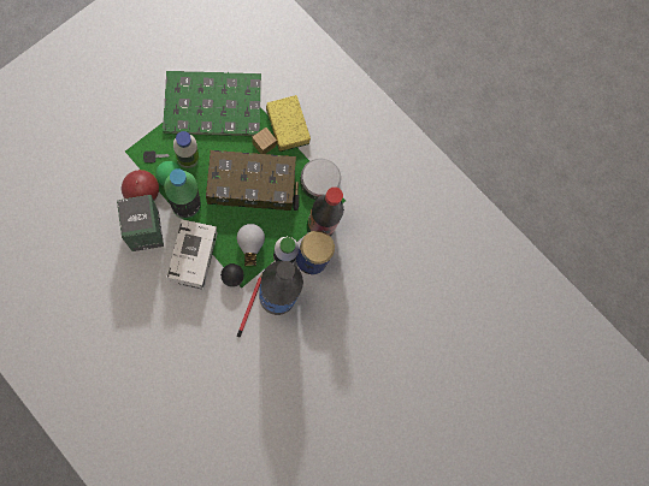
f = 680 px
[INFO] depth reading for the box near [192, 254]: 4.4 ft
[INFO] front-most of the book near [212, 104], the bottle near [183, 194]: The bottle
[INFO] lens-to-surface at [225, 327] distance: 4.5 ft
